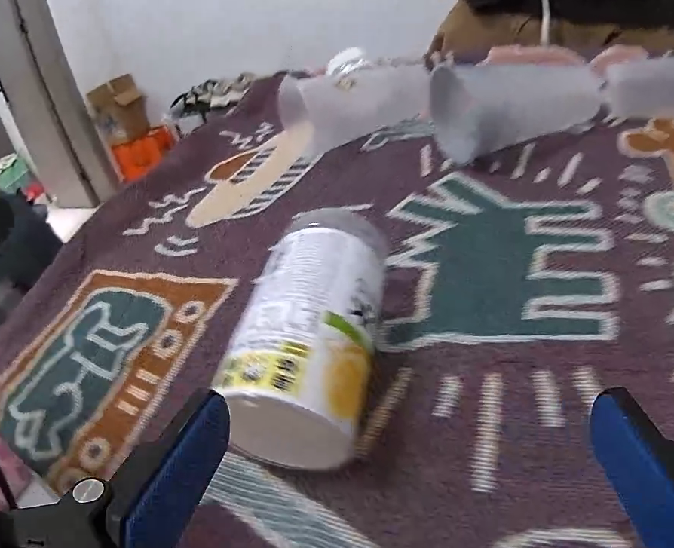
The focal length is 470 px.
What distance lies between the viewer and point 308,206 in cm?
38.4

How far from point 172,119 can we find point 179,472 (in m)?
2.22

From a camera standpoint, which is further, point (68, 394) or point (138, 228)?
point (138, 228)

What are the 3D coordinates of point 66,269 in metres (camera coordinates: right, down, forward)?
(-0.266, -0.003, 0.399)

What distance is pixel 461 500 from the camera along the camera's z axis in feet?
0.54

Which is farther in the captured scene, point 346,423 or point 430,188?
point 430,188

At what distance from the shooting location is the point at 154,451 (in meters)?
0.09

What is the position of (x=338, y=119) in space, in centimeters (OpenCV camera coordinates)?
(-0.1, -14.4, 41.9)

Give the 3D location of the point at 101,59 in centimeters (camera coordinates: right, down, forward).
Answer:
(-144.1, -122.8, 228.8)

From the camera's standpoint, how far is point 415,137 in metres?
0.44

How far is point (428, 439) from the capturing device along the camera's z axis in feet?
0.63

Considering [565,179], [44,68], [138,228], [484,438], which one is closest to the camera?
[484,438]

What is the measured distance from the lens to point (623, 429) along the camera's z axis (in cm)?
8.5

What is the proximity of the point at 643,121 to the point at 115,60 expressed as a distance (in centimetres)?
270.5

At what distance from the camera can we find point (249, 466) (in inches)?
8.14

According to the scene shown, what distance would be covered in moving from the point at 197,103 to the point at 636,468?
7.160 feet

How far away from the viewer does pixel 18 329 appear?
0.35 m

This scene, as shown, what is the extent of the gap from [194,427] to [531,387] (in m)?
0.16

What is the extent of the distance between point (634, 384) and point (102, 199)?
3172 millimetres

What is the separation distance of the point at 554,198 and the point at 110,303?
1.166 ft

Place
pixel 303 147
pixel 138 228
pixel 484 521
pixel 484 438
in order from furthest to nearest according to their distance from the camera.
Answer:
pixel 303 147 > pixel 138 228 > pixel 484 438 > pixel 484 521

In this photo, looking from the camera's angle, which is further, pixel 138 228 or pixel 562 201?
pixel 138 228

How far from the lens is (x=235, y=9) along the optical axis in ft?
6.00
